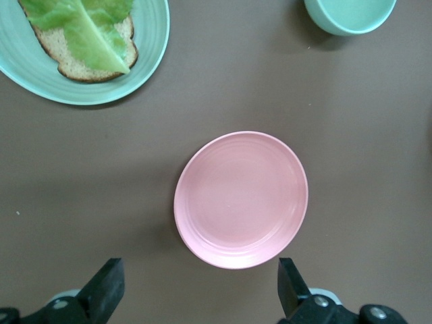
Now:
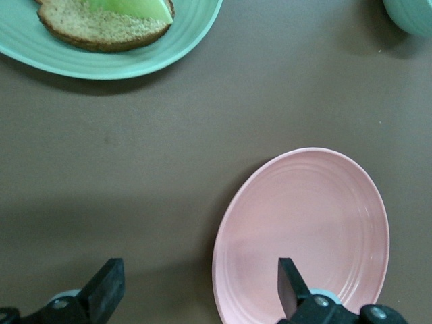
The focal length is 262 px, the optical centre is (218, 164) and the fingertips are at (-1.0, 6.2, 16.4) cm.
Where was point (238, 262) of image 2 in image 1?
[196, 207]
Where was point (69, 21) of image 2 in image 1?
[75, 70]
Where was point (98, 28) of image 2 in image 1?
[92, 70]
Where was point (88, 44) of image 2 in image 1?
[87, 81]
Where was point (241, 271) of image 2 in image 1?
[199, 212]
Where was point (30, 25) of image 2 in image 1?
[54, 74]
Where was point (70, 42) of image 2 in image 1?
[77, 81]
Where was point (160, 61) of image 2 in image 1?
[132, 86]
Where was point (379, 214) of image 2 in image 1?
[300, 176]
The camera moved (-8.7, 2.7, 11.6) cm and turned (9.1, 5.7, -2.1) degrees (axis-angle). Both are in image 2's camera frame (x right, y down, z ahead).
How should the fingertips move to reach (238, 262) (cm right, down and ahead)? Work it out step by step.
In image 1: (196, 207)
Lens distortion: small
Corrected for the turn = (196, 207) rotated by (-9.1, -5.7, 2.1) degrees = (166, 251)
Parallax in x = 166 − 238 = -72 px
Pixels from centre = 166 − 218 = -52 px
Depth = (focal length × move right − pixels from centre × move ahead) / parallax = (262 × (-8.7) − (-52) × 11.6) / (-72) = (-2279.4 − (-603.2)) / (-72) = -1676.2 / (-72) = 23.3 cm
Right of the camera = (x − centre x) × depth / focal length = (238 − 218) × 23.3 / 262 = 1.8 cm
Down from the camera = (y − centre y) × depth / focal length = (262 − 164) × 23.3 / 262 = 8.7 cm
Offset = (right, down, depth) − fingertips = (1.8, 8.7, 23.3) − (-1.0, 6.2, 16.4) = (2.8, 2.5, 6.9) cm
Between the fingers? no
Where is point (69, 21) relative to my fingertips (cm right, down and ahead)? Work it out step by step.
In image 1: (75, 70)
Lens distortion: small
Corrected for the turn = (75, 70) rotated by (-9.1, -5.7, 2.1) degrees = (50, 105)
Parallax in y = 105 − 21 = 84 px
Pixels from centre = 105 − 164 = -59 px
Depth = (focal length × move down − pixels from centre × move ahead) / parallax = (262 × 2.7 − (-59) × 11.6) / 84 = (707.4 − (-684.4)) / 84 = 1391.8 / 84 = 16.6 cm
Right of the camera ≈ -9.6 cm
Down from the camera ≈ -9.2 cm
Offset = (right, down, depth) − fingertips = (-9.6, -9.2, 16.6) − (-1.0, 6.2, 16.4) = (-8.6, -15.4, 0.2) cm
Between the fingers? no
